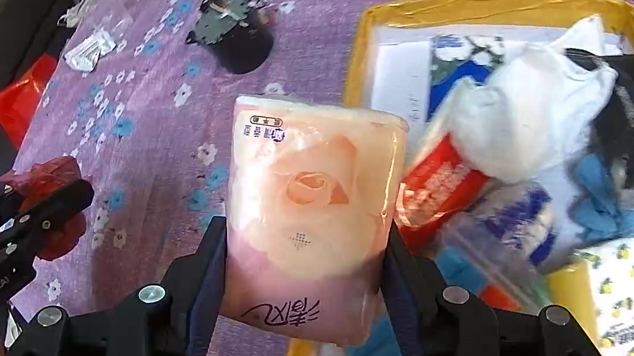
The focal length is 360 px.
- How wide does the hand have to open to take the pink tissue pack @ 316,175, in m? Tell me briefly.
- The pink tissue pack @ 316,175 measures 0.048 m across.
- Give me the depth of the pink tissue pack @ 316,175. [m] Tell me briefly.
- Measured from the camera, the pink tissue pack @ 316,175 is 0.101 m away.
